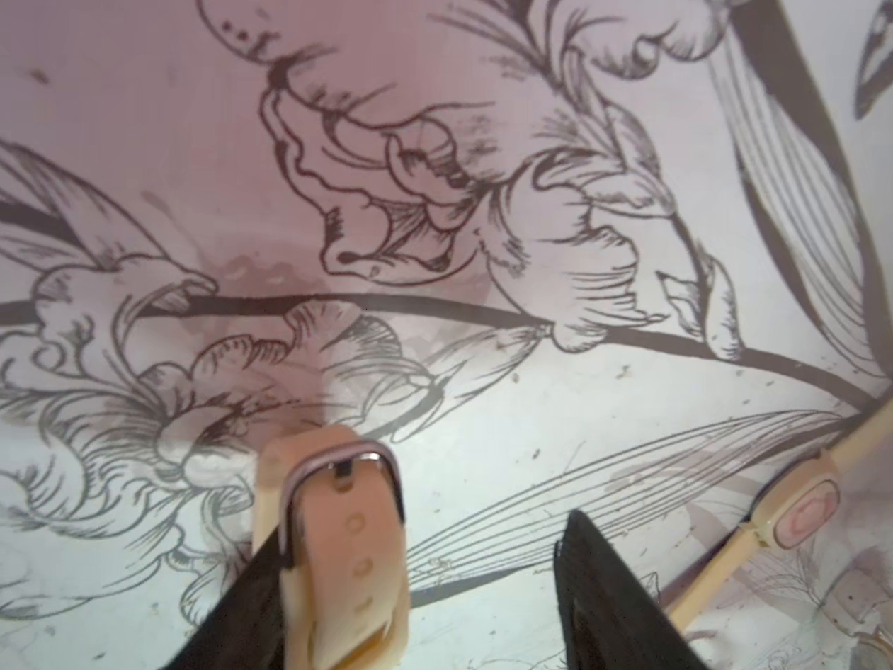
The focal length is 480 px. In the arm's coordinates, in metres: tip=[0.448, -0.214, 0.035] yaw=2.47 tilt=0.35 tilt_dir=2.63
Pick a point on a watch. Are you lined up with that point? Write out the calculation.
Watch: at (345, 550)
Where the gripper would land: (411, 457)
Error right in the image ≈ -0.019 m
Error up in the image ≈ 0.010 m, ignoring height (the point only appears below the landing spot because of the viewpoint)
Image right, in the arm's axes = (cos(yaw), sin(yaw)) = (cos(2.47), sin(2.47)) = (-0.783, 0.622)
Image up, in the arm's axes = (-sin(yaw), cos(yaw)) = (-0.622, -0.783)
Move = error right · image right + error up · image up = -0.019 · (-0.783, 0.622) + 0.010 · (-0.622, -0.783) = (0.009, -0.020) m
Goal = tip + move = (0.448, -0.214) + (0.009, -0.020) = (0.457, -0.234) m
Distance to move = √(0.009² + (-0.020)²) = 0.022 m
Lined up (within 0.02 m)? 0.022 ≥ 0.02, so no
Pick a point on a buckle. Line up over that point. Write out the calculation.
Buckle: at (338, 464)
Where the gripper would land: (411, 457)
Error right in the image ≈ -0.018 m
Error up in the image ≈ 0.020 m
Image right, in the arm's axes = (cos(yaw), sin(yaw)) = (cos(2.47), sin(2.47)) = (-0.783, 0.622)
Image up, in the arm's axes = (-sin(yaw), cos(yaw)) = (-0.622, -0.783)
Move = error right · image right + error up · image up = -0.018 · (-0.783, 0.622) + 0.020 · (-0.622, -0.783) = (0.002, -0.027) m
Goal = tip + move = (0.448, -0.214) + (0.002, -0.027) = (0.450, -0.241) m
Distance to move = √(0.002² + (-0.027)²) = 0.027 m
Already lined up (within 0.02 m)? 0.027 ≥ 0.02, so no
